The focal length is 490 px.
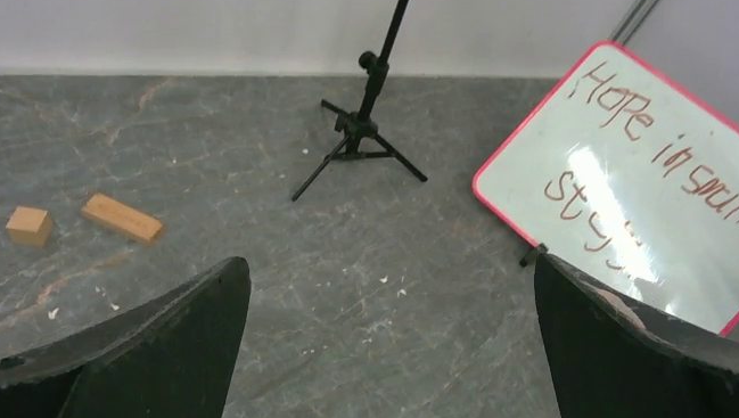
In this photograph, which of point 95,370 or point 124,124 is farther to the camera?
point 124,124

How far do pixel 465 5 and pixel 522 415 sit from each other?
0.60 m

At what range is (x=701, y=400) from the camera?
0.07m

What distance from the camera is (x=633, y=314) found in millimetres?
92

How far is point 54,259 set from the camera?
473mm

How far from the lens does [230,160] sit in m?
0.60

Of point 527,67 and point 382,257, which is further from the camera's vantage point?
point 527,67

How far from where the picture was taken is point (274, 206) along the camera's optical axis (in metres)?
0.58

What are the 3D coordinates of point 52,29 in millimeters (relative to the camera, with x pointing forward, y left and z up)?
(589, 370, 211)

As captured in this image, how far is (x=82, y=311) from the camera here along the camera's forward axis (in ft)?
1.48

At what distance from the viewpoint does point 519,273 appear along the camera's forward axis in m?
0.62

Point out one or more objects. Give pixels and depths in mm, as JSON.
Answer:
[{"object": "board", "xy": [640, 185], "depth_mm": 601}]

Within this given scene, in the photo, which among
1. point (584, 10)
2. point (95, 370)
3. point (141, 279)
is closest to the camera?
point (95, 370)

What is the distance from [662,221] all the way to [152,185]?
60.3cm

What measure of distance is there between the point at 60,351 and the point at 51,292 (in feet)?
1.46

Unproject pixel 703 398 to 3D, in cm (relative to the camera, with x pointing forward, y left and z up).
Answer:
(6.5, -4.6, -2.6)

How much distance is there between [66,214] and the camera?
504 mm

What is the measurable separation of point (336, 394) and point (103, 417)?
416mm
